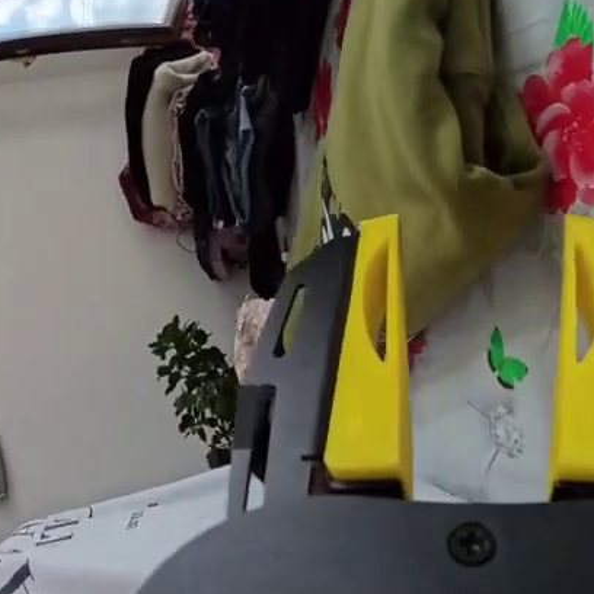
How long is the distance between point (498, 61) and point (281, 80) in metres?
0.66

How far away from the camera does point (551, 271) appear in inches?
7.01

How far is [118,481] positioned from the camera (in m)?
1.83

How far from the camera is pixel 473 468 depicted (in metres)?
0.28

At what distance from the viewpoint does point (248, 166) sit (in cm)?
103.3

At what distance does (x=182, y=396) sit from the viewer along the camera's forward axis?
1493 millimetres

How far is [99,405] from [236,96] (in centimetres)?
156.5

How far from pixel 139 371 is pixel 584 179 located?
2.05 m

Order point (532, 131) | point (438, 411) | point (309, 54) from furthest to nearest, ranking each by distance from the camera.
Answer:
point (309, 54) > point (438, 411) > point (532, 131)

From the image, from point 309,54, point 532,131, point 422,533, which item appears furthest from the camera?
point 309,54

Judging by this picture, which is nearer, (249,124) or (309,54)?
(309,54)

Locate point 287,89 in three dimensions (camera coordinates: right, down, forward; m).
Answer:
(-0.040, -0.412, 0.781)

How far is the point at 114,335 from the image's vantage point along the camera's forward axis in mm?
1971

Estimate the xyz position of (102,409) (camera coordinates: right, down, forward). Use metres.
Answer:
(-0.938, 0.532, 1.895)

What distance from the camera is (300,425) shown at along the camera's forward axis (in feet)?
0.25

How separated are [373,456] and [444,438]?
0.30m

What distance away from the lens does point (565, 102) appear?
149 mm

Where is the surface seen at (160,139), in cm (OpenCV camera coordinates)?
(-37.8, -38.8, 103.9)

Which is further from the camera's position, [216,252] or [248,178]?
[216,252]

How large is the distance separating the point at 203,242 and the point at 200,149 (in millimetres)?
855

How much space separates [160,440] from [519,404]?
1.94 m

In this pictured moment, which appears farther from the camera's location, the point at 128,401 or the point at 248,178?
the point at 128,401

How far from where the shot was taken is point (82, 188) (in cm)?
210.2
